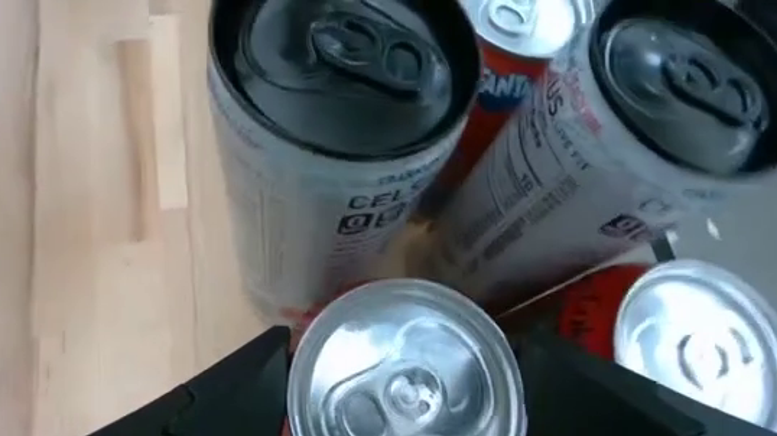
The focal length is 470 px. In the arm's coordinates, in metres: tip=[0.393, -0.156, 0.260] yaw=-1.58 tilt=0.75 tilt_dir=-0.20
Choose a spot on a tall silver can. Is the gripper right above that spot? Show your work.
Tall silver can: pixel (327, 132)
Spot straight below the gripper: (408, 341)
Gap right in the picture ~ -0.023 m
Gap up in the picture ~ 0.031 m
Picture right, in the arm's axes = (cos(yaw), sin(yaw)) = (cos(-1.58), sin(-1.58)) = (-0.009, -1.000)
Picture up, in the arm's axes = (-sin(yaw), cos(yaw)) = (1.000, -0.009)
Move = gap right * picture right + gap up * picture up = -0.023 * (-0.009, -1.000) + 0.031 * (1.000, -0.009) = (0.031, 0.023) m
New position = tip + move = (0.393, -0.156) + (0.031, 0.023) = (0.424, -0.133) m
Length of the move = sqrt(0.031**2 + 0.023**2) = 0.039 m
Lined up (within 0.02 m)? 0.039 >= 0.02, so no
